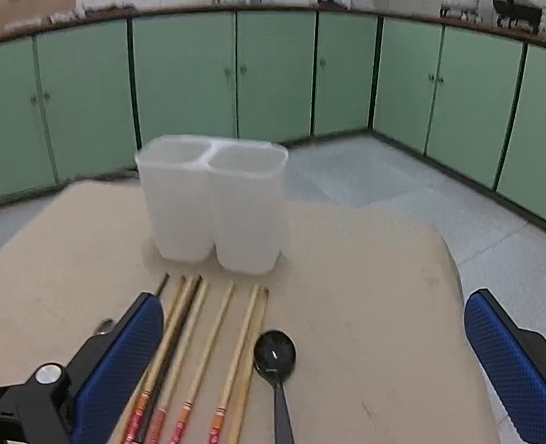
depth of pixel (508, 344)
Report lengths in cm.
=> It's roughly 8 cm from the lens.
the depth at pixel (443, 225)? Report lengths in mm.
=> 1372 mm, roughly.
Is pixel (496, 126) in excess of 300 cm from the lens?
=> nope
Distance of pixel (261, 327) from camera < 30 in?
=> yep
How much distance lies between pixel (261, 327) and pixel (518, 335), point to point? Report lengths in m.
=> It's about 0.28 m.
